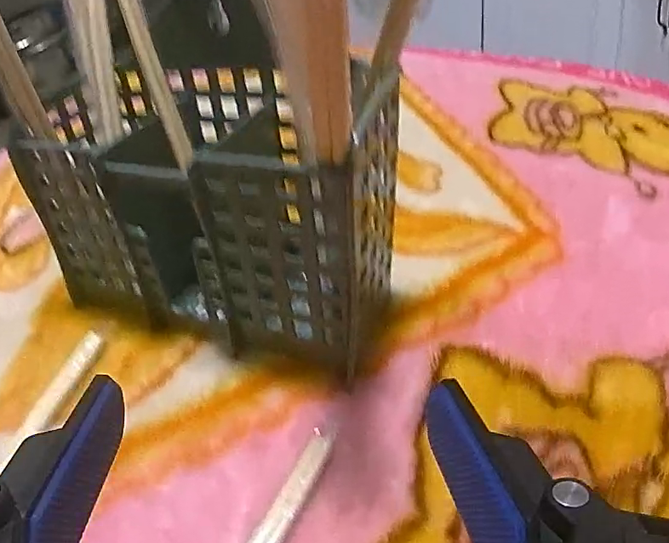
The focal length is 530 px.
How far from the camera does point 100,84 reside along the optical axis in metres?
0.25

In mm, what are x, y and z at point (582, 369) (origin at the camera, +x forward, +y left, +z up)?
(226, -119, -46)

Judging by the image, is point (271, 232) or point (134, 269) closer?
point (271, 232)

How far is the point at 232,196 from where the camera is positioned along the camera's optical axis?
189 millimetres

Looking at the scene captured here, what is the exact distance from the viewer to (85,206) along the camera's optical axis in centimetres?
22.5

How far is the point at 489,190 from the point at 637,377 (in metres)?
0.17

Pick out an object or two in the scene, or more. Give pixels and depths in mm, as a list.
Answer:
- dark green perforated utensil holder [281,241]: 195 mm

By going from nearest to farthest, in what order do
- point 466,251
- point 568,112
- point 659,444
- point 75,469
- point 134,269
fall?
1. point 75,469
2. point 659,444
3. point 134,269
4. point 466,251
5. point 568,112

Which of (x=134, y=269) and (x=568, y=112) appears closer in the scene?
(x=134, y=269)

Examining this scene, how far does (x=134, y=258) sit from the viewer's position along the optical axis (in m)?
0.23

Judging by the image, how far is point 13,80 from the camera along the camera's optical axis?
203mm

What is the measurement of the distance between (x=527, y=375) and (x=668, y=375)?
3.06 inches

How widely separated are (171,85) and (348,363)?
16.5cm

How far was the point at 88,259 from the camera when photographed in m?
0.25

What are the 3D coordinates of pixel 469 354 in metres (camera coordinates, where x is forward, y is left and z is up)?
(0.239, -0.064, -0.039)

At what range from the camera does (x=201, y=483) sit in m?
0.20

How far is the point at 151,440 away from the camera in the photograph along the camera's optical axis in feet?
0.70

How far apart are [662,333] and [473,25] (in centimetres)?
135.5
